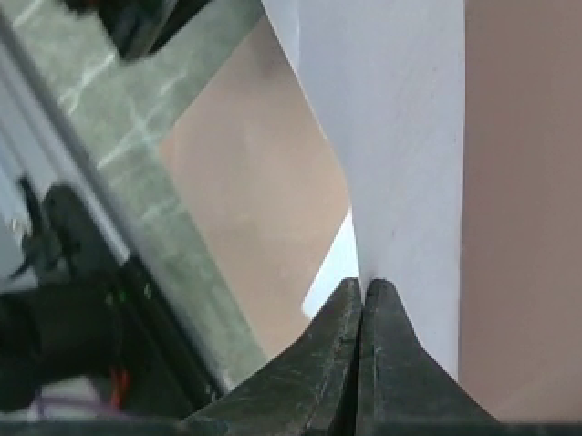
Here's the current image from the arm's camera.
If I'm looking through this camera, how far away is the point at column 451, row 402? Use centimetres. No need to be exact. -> 8
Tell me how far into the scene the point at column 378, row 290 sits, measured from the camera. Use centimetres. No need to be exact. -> 13
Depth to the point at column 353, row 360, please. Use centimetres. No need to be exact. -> 10
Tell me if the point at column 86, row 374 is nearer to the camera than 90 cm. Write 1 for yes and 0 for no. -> 1
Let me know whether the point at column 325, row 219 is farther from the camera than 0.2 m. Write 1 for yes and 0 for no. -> 1
